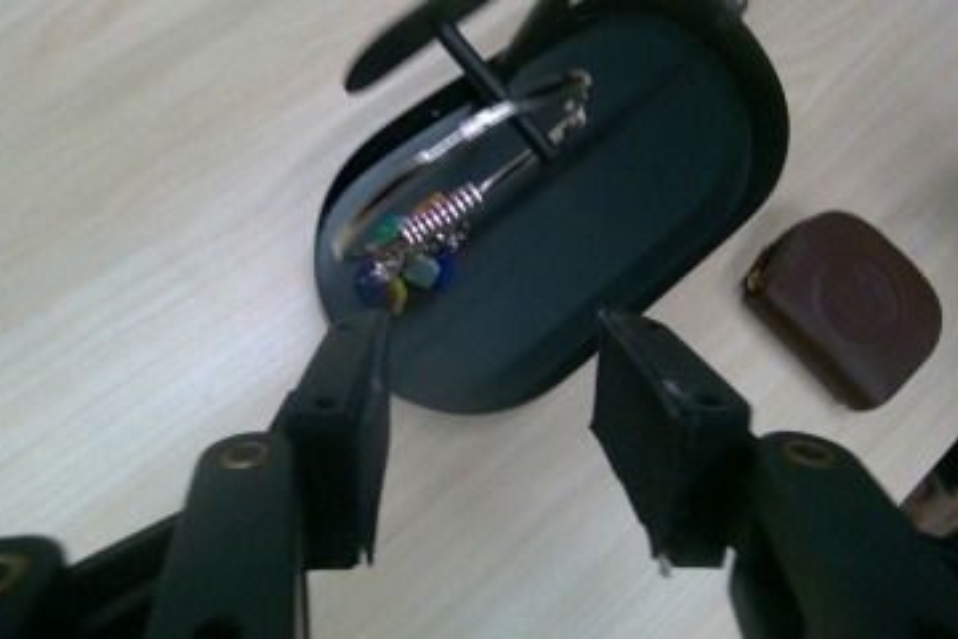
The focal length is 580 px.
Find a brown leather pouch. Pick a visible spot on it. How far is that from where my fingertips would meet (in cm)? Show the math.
Where the fingertips would meet: pixel (491, 352), depth ~ 11.2 cm
Brown leather pouch: pixel (839, 294), depth ~ 32.5 cm
Ahead = object depth - fingertip depth = 32.5 - 11.2 = 21.3 cm
Right of the fingertips ~ 21.8 cm
Down from the fingertips ~ -2.0 cm
Distance = sqrt(ahead**2 + right**2 + down**2) = sqrt(21.3**2 + 21.8**2 + (-2.0)**2) = 30.5 cm
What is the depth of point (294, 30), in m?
0.305
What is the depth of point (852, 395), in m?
0.331
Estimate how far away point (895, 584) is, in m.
0.050
